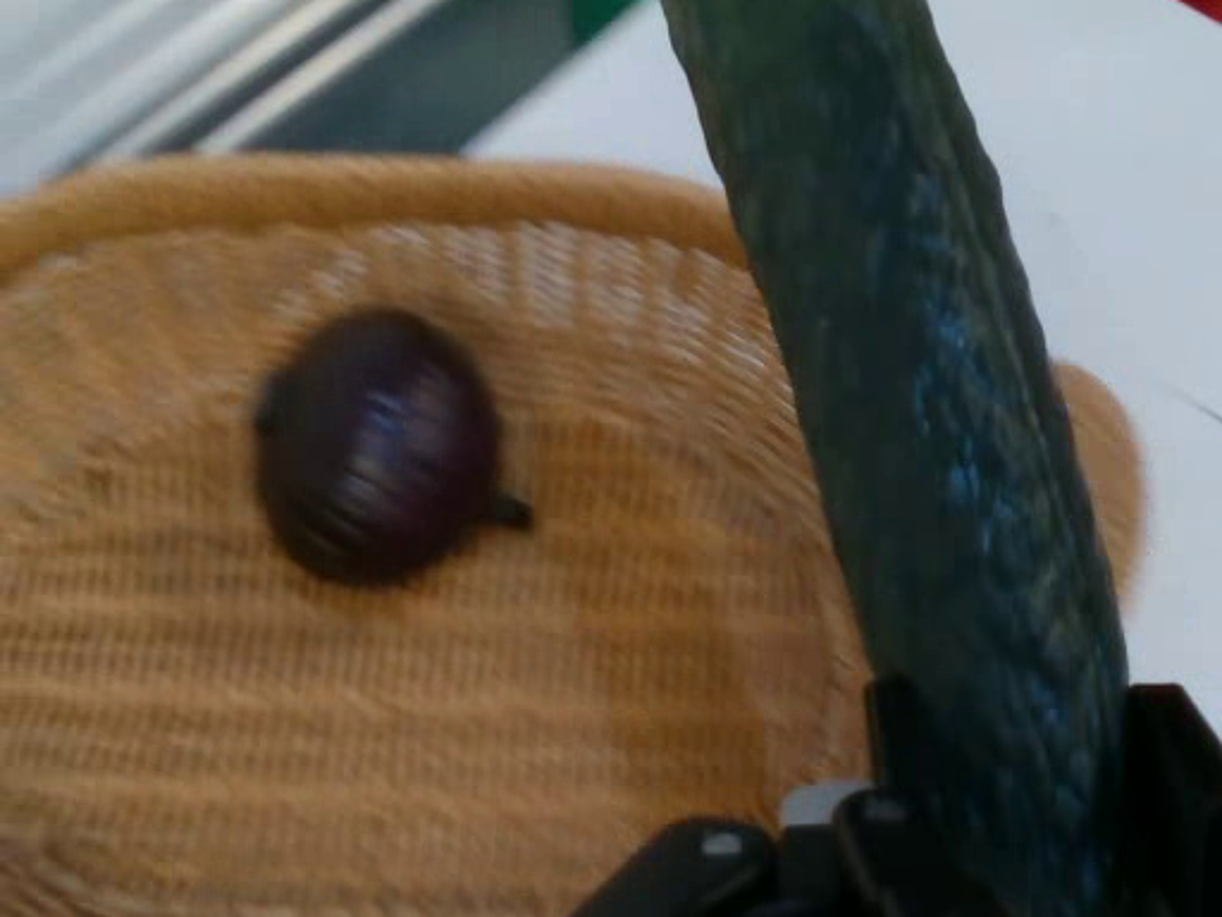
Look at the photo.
the purple onion near (x=378, y=442) width (real) (centimetres):
6.9
